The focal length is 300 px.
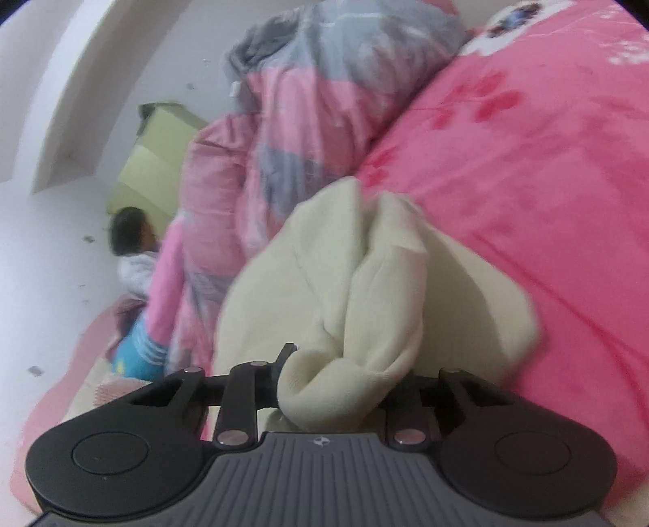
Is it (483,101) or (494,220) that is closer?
(494,220)

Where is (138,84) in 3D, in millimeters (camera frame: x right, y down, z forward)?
(-1679, -1787, 1959)

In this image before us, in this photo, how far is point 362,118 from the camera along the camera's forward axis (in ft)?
1.542

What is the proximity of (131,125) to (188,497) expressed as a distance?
3.124 m

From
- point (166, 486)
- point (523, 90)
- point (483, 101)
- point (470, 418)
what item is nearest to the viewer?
point (166, 486)

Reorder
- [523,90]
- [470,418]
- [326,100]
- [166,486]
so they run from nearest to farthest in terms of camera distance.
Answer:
1. [166,486]
2. [470,418]
3. [523,90]
4. [326,100]

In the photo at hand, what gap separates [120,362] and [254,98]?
34.66 inches

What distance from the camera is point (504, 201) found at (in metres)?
0.187

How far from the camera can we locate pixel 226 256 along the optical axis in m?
0.655

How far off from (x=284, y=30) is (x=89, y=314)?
5.874 feet

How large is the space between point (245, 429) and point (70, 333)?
1.872 meters

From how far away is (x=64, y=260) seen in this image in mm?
1532

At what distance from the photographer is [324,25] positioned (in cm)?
47.7

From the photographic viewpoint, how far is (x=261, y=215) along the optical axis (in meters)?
0.566

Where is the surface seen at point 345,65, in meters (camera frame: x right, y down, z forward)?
(0.041, -0.379, 0.439)

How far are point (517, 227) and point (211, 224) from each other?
2.017 feet

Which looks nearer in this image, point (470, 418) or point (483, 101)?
point (470, 418)

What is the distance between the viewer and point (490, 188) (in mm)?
207

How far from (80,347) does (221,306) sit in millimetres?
1247

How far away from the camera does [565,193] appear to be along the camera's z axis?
13.8 centimetres

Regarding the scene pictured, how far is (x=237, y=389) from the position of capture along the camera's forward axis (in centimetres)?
7.8

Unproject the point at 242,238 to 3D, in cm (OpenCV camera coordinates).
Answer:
(-17.5, -9.1, 64.5)

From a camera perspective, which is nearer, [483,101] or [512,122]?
[512,122]
